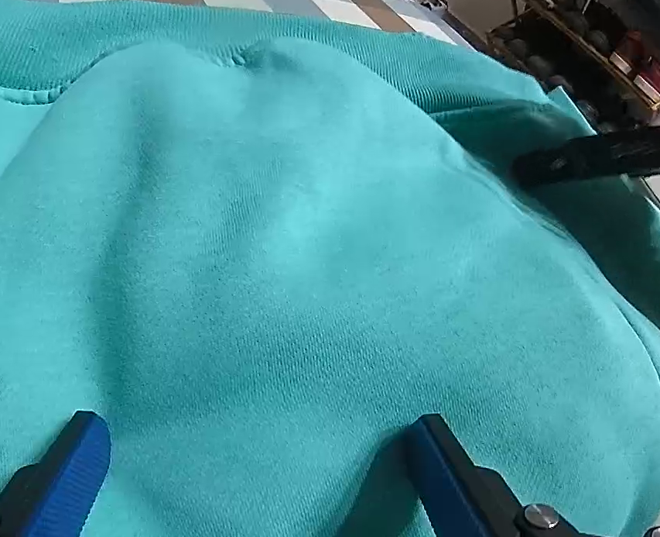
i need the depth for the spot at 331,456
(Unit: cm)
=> Maybe 10.9 cm.
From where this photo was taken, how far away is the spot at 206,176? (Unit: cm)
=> 13.5 cm, roughly.
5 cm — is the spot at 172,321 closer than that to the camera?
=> No.
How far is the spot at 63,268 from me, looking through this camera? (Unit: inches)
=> Around 4.5 in.
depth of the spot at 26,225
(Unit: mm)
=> 115 mm or so.
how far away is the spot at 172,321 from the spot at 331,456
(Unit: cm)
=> approx 5.2 cm
